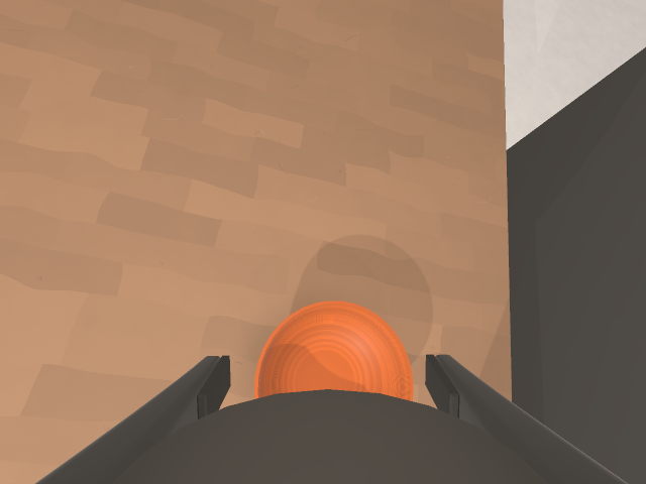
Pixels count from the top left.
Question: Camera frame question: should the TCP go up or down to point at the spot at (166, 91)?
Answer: up

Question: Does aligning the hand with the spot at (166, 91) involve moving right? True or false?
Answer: false

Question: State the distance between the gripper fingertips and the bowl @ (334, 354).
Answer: ~275 mm

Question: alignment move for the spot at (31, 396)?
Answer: left by 238 mm, down by 108 mm

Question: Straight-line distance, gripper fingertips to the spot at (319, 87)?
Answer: ~428 mm

